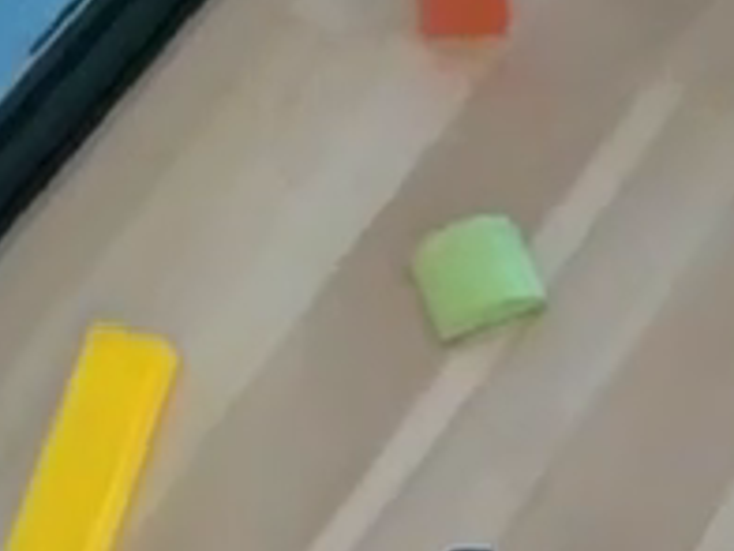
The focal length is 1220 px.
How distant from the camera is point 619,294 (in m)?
0.382

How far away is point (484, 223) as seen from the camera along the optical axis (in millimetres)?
383

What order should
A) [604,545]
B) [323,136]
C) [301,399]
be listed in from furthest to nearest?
[323,136], [301,399], [604,545]

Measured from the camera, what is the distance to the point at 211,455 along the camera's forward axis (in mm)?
376

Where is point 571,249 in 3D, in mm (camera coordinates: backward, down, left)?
(-391, -8, -67)

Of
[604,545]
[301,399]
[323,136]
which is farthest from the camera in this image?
[323,136]

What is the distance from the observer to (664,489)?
35.2 centimetres

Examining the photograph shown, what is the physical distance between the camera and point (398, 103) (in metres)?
0.423

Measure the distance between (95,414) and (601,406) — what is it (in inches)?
6.03

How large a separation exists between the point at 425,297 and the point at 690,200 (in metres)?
0.093

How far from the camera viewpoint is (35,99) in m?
0.422

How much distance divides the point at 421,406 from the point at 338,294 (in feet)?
0.155

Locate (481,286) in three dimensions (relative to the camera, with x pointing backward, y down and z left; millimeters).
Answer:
(-375, 4, -36)

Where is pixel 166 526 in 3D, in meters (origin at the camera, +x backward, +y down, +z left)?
(-0.368, 0.076, 0.060)

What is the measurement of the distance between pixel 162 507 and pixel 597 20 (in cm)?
22.0

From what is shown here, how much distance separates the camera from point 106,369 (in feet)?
1.246

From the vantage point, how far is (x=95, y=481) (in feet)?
1.198

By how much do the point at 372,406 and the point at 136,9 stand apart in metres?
0.162

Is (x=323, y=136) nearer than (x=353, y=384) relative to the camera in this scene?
No

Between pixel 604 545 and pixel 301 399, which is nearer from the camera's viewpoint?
pixel 604 545

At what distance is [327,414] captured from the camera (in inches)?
14.86

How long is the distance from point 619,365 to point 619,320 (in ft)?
0.050

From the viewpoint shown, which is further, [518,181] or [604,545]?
[518,181]
